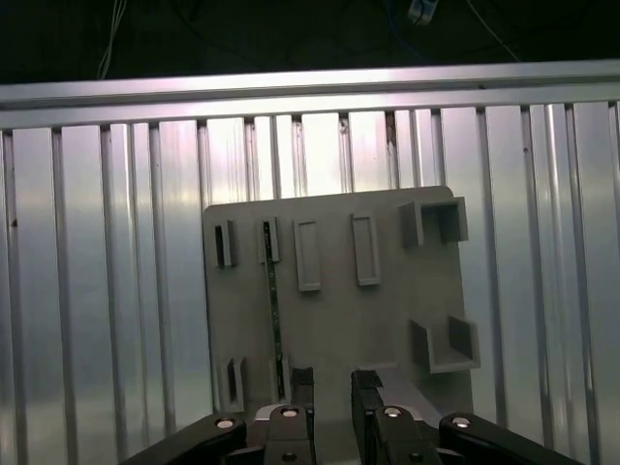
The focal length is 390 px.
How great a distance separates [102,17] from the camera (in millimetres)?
1126

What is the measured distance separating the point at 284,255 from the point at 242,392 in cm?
10.9

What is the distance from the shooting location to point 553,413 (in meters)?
0.32

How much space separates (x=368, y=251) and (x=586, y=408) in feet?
0.78

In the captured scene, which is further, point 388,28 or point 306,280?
point 388,28

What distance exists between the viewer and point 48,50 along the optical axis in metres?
1.12

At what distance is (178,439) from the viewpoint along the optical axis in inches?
3.98

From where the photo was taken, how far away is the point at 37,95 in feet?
1.02

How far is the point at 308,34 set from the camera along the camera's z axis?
1.14 metres

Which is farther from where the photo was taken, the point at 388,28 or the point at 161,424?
the point at 388,28

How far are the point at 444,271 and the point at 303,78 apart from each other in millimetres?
199

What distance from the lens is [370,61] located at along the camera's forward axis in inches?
44.82

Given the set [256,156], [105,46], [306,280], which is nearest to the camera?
[306,280]

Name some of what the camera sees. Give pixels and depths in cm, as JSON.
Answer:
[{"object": "ribbed aluminium table", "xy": [98, 292], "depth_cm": 31.3}, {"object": "grey tray", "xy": [387, 310], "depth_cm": 31.2}]

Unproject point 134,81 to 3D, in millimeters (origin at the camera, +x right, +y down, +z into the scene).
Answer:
(-145, -130, 317)

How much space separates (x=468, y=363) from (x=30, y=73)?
137.4cm

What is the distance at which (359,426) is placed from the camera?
127 millimetres

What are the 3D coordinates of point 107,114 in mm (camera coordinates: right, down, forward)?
(-167, -102, 315)
